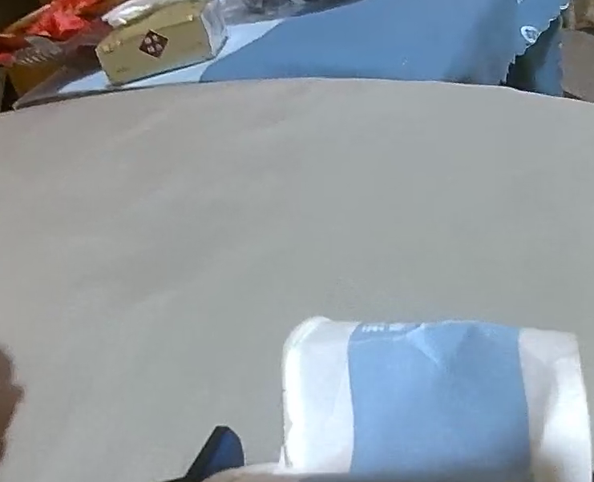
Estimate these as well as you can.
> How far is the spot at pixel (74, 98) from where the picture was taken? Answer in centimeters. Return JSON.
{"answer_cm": 51.1}
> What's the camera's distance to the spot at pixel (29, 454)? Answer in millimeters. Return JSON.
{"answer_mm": 174}
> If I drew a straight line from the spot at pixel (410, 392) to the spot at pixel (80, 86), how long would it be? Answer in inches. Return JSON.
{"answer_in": 21.7}
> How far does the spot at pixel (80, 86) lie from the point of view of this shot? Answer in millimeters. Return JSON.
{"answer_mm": 514}
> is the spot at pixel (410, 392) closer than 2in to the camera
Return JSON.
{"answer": false}
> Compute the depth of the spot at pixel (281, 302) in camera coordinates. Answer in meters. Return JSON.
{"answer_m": 0.201}
